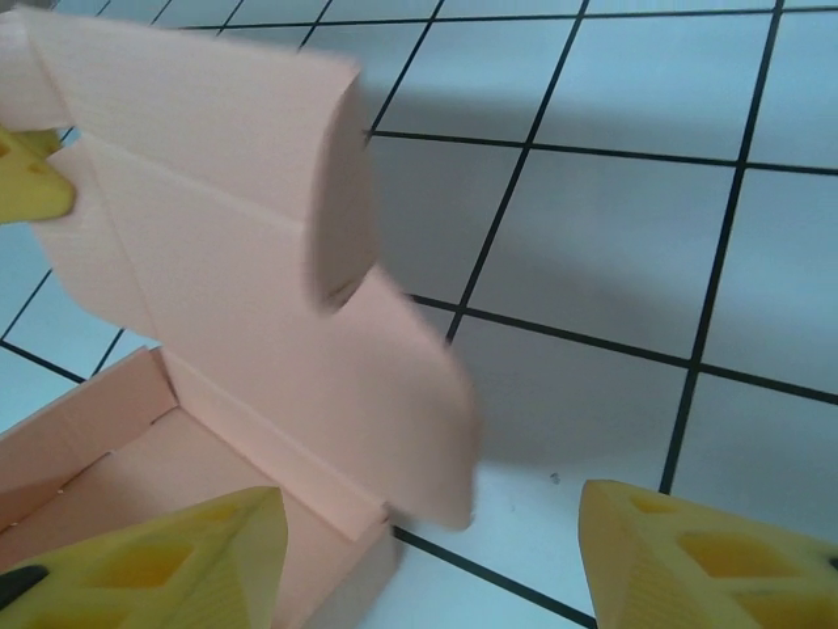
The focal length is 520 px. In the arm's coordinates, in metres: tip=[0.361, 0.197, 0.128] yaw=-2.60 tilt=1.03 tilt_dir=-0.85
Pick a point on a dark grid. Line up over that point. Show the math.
Dark grid: at (694, 366)
Spot straight below the gripper: (519, 568)
Offset right in the image: about 0.076 m
Offset up in the image: about 0.068 m
Image right, in the arm's axes = (cos(yaw), sin(yaw)) = (cos(-2.60), sin(-2.60)) = (-0.857, -0.516)
Image up, in the arm's axes = (-sin(yaw), cos(yaw)) = (0.516, -0.857)
Move = offset right * image right + offset up * image up = 0.076 * (-0.857, -0.516) + 0.068 * (0.516, -0.857) = (-0.030, -0.097) m
Target = tip + move = (0.361, 0.197) + (-0.030, -0.097) = (0.331, 0.100) m
Length of the move = sqrt((-0.030)^2 + (-0.097)^2) = 0.102 m
Lined up already (within 0.02 m)? 0.102 >= 0.02, so no
